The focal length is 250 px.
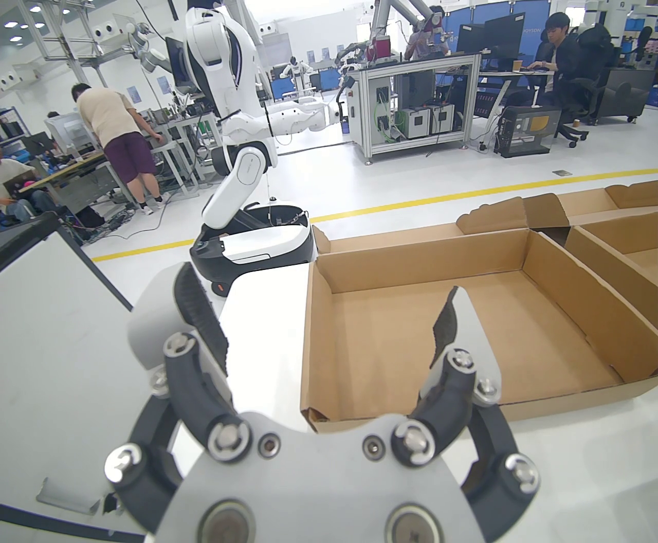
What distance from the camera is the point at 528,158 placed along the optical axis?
7.668ft

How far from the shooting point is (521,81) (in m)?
2.398

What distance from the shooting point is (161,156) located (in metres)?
3.267

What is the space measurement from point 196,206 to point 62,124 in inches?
79.16

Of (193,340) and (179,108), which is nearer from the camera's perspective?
(193,340)

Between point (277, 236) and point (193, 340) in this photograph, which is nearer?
point (193, 340)

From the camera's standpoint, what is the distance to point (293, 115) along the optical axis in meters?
0.938

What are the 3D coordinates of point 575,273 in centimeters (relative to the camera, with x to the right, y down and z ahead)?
(29.7, -0.2, 26.8)

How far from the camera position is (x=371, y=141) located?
2.813m

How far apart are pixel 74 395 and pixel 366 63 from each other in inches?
135.59

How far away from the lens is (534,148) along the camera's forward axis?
7.917 feet

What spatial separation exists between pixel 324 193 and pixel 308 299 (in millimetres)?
2333

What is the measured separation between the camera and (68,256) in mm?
400

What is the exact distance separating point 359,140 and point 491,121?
142.5 centimetres

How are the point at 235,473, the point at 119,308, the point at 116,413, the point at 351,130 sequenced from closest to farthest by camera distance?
1. the point at 235,473
2. the point at 116,413
3. the point at 119,308
4. the point at 351,130

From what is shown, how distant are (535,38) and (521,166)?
195.5 centimetres

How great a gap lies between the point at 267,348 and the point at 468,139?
3455 mm

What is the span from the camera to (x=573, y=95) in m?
2.227

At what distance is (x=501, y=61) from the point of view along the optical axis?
2.266m

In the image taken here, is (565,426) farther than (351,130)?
No

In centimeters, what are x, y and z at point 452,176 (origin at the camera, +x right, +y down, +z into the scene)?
(124.6, -93.6, 227.8)

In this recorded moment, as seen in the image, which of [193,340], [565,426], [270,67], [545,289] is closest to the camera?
[193,340]

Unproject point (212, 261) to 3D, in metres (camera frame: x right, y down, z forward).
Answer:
(-0.583, -0.073, 1.307)
